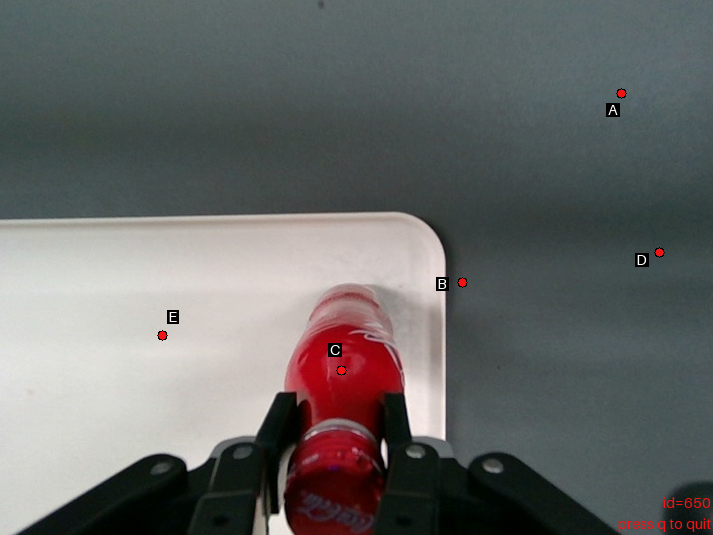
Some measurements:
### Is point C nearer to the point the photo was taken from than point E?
Yes

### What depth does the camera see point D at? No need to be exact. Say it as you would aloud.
Two hundred ninety-five millimetres

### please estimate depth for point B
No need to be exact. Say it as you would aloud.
Three hundred six millimetres

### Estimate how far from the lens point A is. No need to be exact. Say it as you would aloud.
Two hundred ninety-two millimetres

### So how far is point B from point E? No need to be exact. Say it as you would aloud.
Two hundred nineteen millimetres

